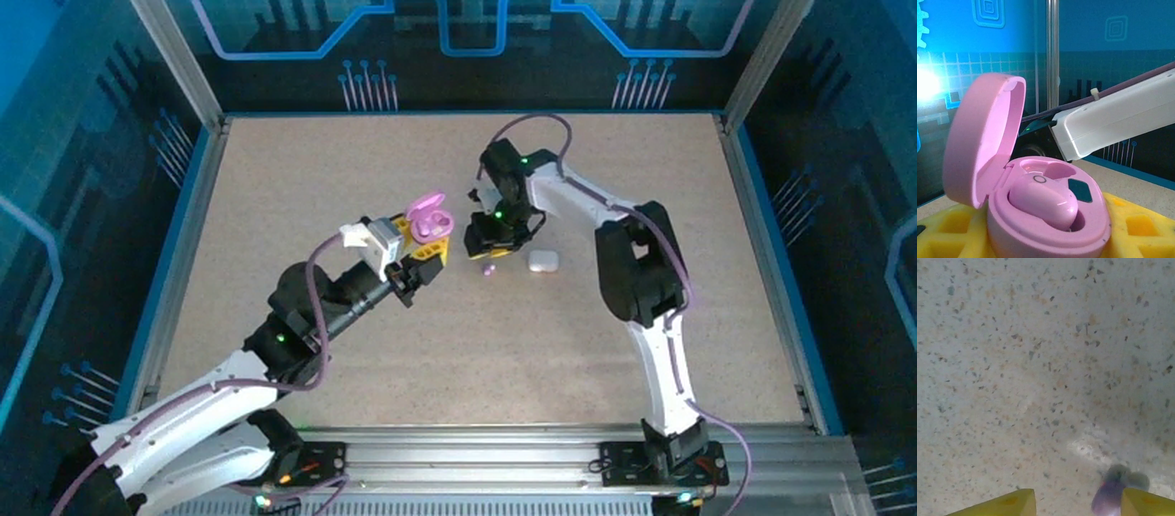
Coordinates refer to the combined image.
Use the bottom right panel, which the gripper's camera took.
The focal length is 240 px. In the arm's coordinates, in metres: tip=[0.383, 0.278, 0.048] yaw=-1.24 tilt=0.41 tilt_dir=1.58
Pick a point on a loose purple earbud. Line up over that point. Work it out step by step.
Loose purple earbud: pixel (1107, 499)
Going straight down, the gripper lands at: (1102, 459)
Gap right in the picture ≈ 0.007 m
Gap up in the picture ≈ -0.015 m
Picture right, in the arm's axes = (cos(yaw), sin(yaw)) = (cos(-1.24), sin(-1.24)) = (0.325, -0.946)
Picture up, in the arm's axes = (-sin(yaw), cos(yaw)) = (0.946, 0.325)
Move = gap right · picture right + gap up · picture up = 0.007 · (0.325, -0.946) + (-0.015) · (0.946, 0.325) = (-0.012, -0.011) m
New position = tip + move = (0.383, 0.278) + (-0.012, -0.011) = (0.371, 0.267) m
Distance to move = √((-0.012)² + (-0.011)²) = 0.016 m
Lined up before moving (within 0.02 m)? 0.016 < 0.02, so yes
